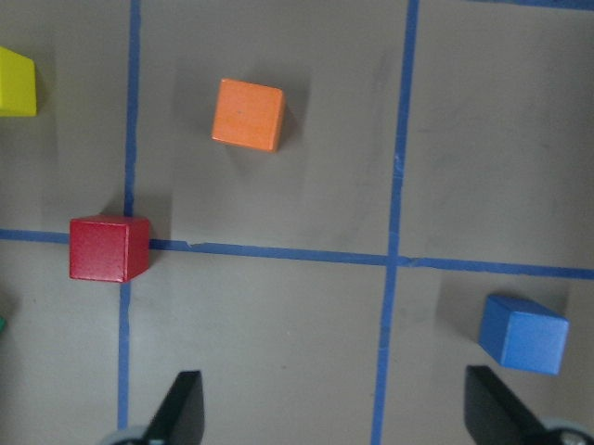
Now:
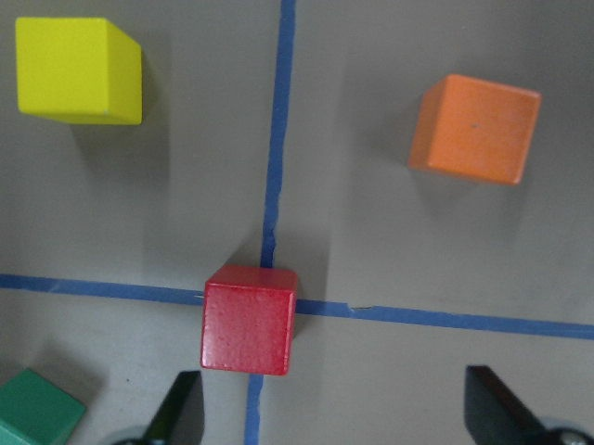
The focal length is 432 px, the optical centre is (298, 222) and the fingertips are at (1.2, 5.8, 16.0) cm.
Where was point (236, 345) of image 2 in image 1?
[92, 264]
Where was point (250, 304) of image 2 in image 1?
[99, 235]
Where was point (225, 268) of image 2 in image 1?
[96, 216]
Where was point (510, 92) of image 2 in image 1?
[262, 89]
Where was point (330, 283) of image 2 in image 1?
[174, 227]
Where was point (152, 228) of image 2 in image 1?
[47, 191]
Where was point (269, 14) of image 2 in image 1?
[122, 37]
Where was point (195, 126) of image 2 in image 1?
[74, 116]
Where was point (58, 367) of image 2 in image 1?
out of view
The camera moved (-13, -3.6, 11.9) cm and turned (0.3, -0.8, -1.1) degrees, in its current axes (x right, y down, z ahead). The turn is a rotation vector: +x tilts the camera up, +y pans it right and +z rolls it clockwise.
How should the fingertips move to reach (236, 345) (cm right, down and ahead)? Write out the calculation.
Same point in image 1: (92, 264)
Lens distortion: small
Without the rotation = (92, 264) rotated by (-0.3, 0.8, 1.1) degrees = (98, 262)
Shift in x = 98 - 236 = -138 px
Pixels from centre = 98 - 298 = -200 px
Depth = (focal length · move right - pixels from centre · move ahead) / shift = (432 · (-13) - (-200) · 11.9) / (-138) = (-5616 - (-2380)) / (-138) = -3236 / (-138) = 23.4 cm
Right of the camera = (x - centre x) · depth / focal length = (236 - 298) · 23.4 / 432 = -3.4 cm
Down from the camera = (y - centre y) · depth / focal length = (345 - 222) · 23.4 / 432 = 6.7 cm
Offset = (right, down, depth) - fingertips = (-3.4, 6.7, 23.4) - (1.2, 5.8, 16.0) = (-4.6, 0.9, 7.4) cm
Between the fingers? no
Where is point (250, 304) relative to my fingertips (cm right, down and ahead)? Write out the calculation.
Same point in image 1: (99, 235)
Lens distortion: small
Without the rotation = (99, 235) rotated by (-0.3, 0.8, 1.1) degrees = (106, 233)
Shift in x = 106 - 250 = -144 px
Pixels from centre = 106 - 298 = -192 px
Depth = (focal length · move right - pixels from centre · move ahead) / shift = (432 · (-13) - (-192) · 11.9) / (-144) = (-5616 - (-2284.8)) / (-144) = -3331.2 / (-144) = 23.1 cm
Right of the camera = (x - centre x) · depth / focal length = (250 - 298) · 23.1 / 432 = -2.6 cm
Down from the camera = (y - centre y) · depth / focal length = (304 - 222) · 23.1 / 432 = 4.4 cm
Offset = (right, down, depth) - fingertips = (-2.6, 4.4, 23.1) - (1.2, 5.8, 16.0) = (-3.8, -1.4, 7.1) cm
Between the fingers? no
